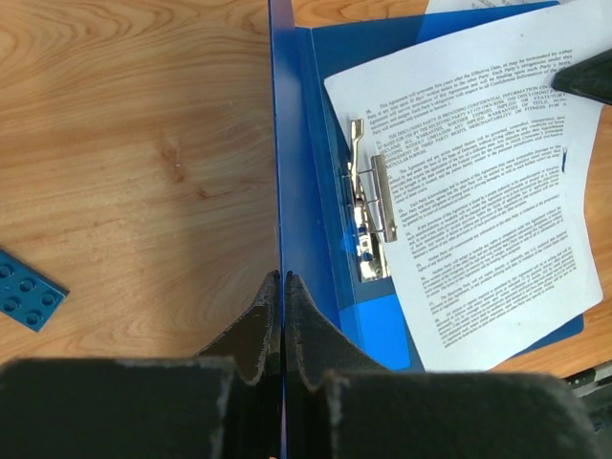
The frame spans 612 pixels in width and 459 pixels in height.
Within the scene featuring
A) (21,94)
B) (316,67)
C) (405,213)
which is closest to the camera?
(21,94)

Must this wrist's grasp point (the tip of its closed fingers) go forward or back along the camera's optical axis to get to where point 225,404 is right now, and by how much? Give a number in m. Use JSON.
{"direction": "back", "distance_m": 0.117}

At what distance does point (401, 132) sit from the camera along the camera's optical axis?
13.47 inches

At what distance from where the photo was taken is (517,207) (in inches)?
15.31

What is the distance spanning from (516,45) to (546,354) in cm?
29.8

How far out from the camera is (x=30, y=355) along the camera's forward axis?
27.5 cm

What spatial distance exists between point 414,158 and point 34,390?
344 mm

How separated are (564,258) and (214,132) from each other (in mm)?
354

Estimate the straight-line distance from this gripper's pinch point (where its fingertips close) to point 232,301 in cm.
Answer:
17.8

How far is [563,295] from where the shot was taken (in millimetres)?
417

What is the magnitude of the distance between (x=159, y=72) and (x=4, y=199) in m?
0.13

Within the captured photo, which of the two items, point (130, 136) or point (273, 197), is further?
point (273, 197)

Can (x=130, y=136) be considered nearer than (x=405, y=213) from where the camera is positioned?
Yes

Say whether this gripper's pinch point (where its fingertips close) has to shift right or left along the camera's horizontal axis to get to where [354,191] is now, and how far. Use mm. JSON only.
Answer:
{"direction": "right", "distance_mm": 46}

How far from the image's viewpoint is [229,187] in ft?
1.00

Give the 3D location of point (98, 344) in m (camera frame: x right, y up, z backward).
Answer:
(-0.149, -0.083, -0.289)

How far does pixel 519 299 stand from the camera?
0.40 meters

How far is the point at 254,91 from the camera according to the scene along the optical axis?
0.30 metres

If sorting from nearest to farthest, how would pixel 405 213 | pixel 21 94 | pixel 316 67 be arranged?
pixel 21 94 < pixel 316 67 < pixel 405 213

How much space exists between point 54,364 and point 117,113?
281mm

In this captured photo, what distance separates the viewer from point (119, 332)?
0.29 metres

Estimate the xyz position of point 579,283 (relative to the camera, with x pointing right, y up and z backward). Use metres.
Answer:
(0.275, -0.054, -0.424)

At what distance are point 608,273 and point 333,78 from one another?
0.35 m

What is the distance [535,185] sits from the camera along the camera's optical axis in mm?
392

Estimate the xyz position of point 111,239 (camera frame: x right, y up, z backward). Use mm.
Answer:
(-137, -7, -284)

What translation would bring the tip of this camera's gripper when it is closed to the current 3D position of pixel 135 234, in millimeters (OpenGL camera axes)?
(-114, 15, -140)

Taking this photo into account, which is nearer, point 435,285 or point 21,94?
point 21,94
